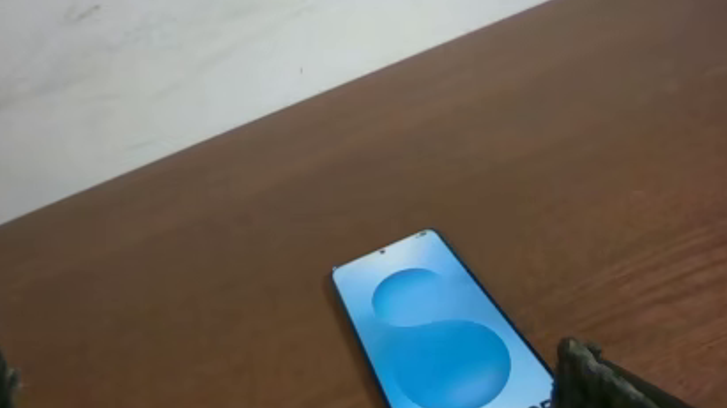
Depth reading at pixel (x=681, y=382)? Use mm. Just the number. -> 271
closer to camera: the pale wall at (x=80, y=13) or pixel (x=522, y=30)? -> pale wall at (x=80, y=13)
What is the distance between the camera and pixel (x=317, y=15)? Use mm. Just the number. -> 591
